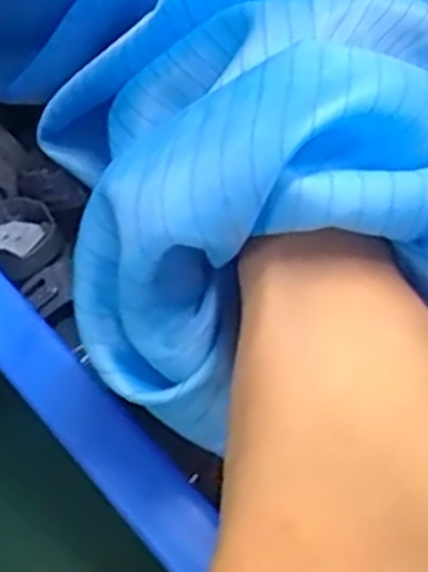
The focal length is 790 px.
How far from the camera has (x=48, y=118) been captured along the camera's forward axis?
243 mm

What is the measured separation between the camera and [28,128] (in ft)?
0.907

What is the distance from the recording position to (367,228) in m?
0.138

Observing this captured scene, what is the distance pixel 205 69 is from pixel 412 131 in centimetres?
6.1

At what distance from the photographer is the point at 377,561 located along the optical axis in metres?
0.115

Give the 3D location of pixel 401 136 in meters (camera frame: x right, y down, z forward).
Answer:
(0.035, -0.028, 0.143)

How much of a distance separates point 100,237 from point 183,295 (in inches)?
0.86

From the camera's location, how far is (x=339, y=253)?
14.5 cm

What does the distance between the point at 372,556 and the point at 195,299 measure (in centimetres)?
6.6

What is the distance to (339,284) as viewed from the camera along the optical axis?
0.460ft

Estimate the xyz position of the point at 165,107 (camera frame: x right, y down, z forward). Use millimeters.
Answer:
(-12, -44, 195)

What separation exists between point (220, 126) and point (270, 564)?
7.1 centimetres

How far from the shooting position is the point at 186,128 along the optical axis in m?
0.144

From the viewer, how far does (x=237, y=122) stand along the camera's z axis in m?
0.136

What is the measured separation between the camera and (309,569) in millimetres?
117

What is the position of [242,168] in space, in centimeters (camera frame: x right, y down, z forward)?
(0.5, -1.9, 12.9)

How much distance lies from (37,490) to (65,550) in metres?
0.021
